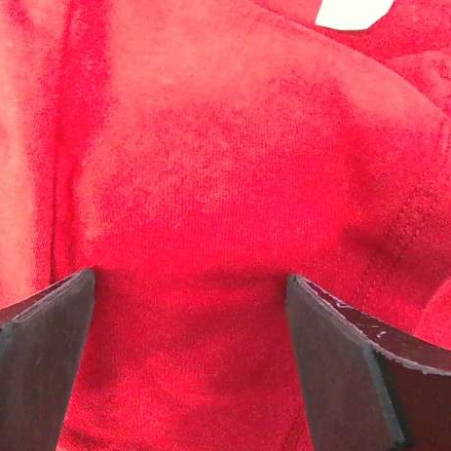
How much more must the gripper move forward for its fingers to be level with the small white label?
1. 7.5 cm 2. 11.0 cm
1
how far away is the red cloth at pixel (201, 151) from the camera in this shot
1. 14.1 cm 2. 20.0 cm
1
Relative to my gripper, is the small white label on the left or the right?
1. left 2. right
2
